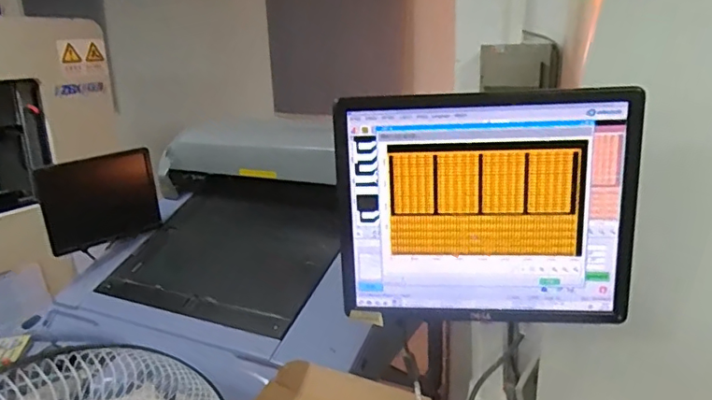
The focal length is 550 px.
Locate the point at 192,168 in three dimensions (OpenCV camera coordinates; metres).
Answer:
(-0.625, -0.119, 2.082)

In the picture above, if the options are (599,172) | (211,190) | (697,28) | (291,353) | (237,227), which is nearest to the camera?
(599,172)

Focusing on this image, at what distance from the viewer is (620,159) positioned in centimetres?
65.8

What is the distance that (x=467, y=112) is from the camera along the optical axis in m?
0.673

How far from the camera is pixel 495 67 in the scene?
1.507 metres

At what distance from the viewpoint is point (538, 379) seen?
0.852 metres

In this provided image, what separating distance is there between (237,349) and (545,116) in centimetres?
106.6

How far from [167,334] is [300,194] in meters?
0.804

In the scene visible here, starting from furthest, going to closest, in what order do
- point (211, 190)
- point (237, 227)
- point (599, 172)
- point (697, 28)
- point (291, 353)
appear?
1. point (211, 190)
2. point (237, 227)
3. point (291, 353)
4. point (697, 28)
5. point (599, 172)

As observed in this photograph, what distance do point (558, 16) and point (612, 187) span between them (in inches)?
40.40

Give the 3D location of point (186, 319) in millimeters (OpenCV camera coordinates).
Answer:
(-489, 343, 1575)

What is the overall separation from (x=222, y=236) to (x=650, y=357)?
1.277 m

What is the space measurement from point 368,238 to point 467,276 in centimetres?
14.1

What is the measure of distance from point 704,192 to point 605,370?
304 millimetres

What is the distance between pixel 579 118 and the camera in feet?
2.139

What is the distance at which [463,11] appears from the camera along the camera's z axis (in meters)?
1.640

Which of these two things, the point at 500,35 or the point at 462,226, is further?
the point at 500,35

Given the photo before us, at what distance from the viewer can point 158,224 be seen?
6.555 ft

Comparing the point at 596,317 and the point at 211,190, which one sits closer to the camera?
the point at 596,317

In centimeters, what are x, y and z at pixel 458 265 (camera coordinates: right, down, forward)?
(13.6, 8.8, 72.8)

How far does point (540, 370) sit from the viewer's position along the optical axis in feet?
2.798

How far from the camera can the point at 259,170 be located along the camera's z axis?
2.048 meters
